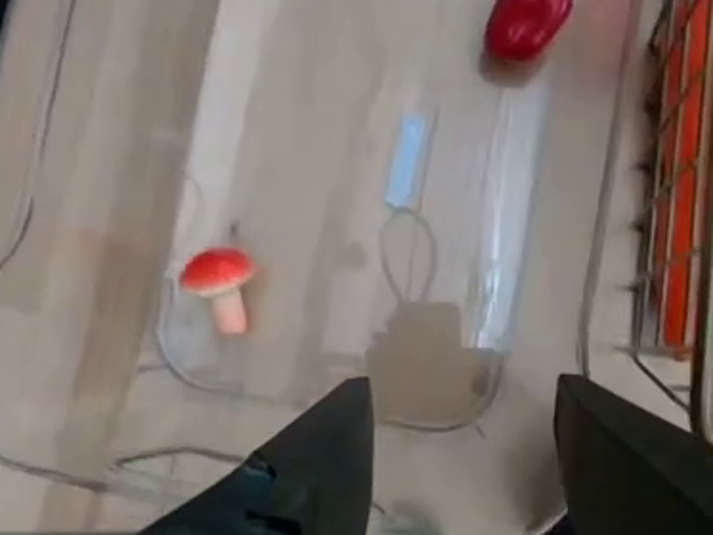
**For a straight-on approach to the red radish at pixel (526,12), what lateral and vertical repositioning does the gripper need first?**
1.5 inches to the right, 3.1 inches up

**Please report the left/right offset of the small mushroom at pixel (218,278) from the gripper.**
3.1 inches to the left

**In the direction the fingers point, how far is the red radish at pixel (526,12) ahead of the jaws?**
6.6 inches

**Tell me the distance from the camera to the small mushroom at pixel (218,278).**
9.1 inches

